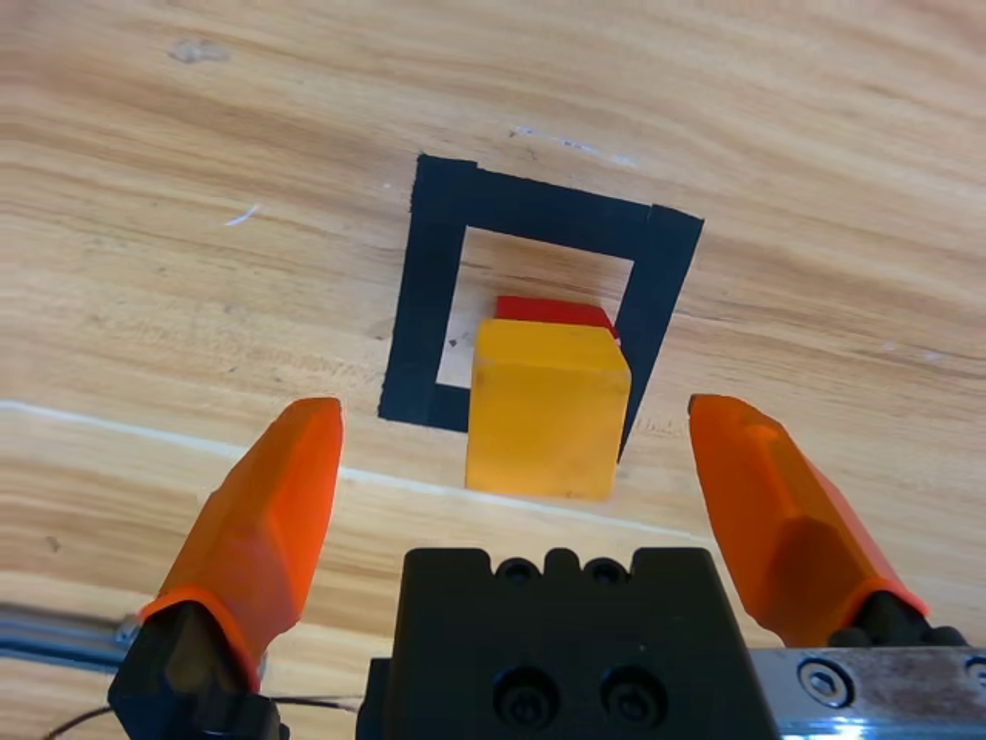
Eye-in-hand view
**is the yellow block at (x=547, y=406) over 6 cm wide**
no

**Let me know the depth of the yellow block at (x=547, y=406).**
15.7 cm

